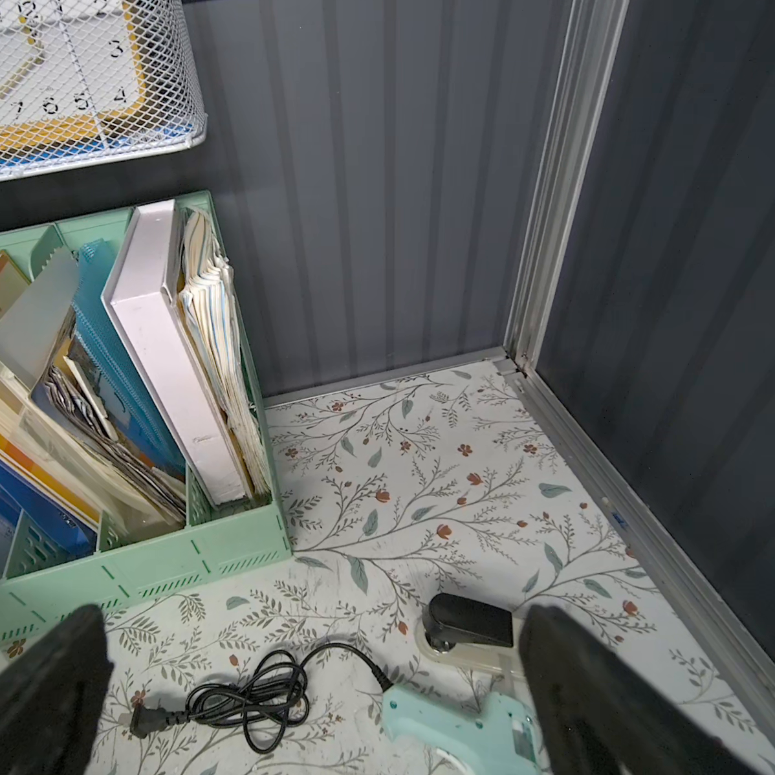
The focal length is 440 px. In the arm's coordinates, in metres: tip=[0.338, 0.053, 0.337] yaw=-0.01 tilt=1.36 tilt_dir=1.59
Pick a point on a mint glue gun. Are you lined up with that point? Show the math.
Mint glue gun: at (450, 734)
Going straight down, the gripper lands: below the picture
Offset right in the picture ≈ 0.056 m
Offset up in the picture ≈ 0.056 m
Picture right, in the arm's axes = (cos(yaw), sin(yaw)) = (cos(-0.01), sin(-0.01)) = (1.000, -0.010)
Picture up, in the arm's axes = (-sin(yaw), cos(yaw)) = (0.010, 1.000)
Move = offset right × picture right + offset up × picture up = 0.056 × (1.000, -0.010) + 0.056 × (0.010, 1.000) = (0.057, 0.055) m
Target = tip + move = (0.338, 0.053) + (0.057, 0.055) = (0.395, 0.108) m
Distance to move = √(0.057² + 0.055²) = 0.079 m
Lined up (within 0.02 m)? 0.079 ≥ 0.02, so no
